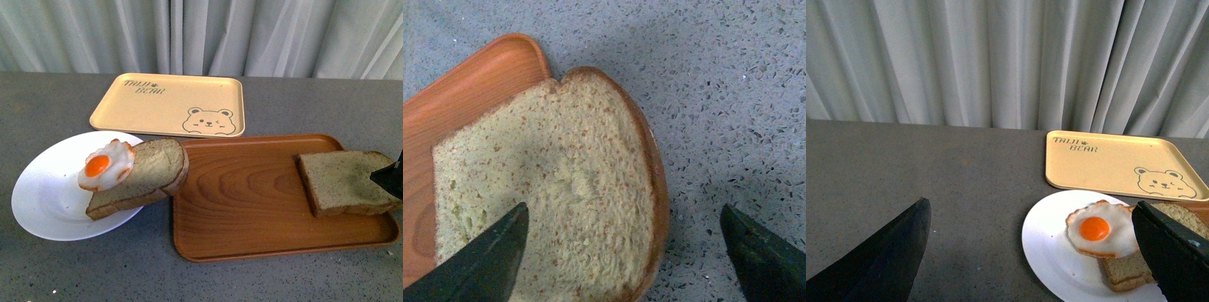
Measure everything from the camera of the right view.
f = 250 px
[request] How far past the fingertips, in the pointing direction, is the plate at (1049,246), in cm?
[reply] 17.2 cm
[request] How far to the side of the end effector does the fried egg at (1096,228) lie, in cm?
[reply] right by 12.0 cm
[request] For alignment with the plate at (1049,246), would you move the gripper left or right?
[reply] right
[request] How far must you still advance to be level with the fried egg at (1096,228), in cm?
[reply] 18.0 cm
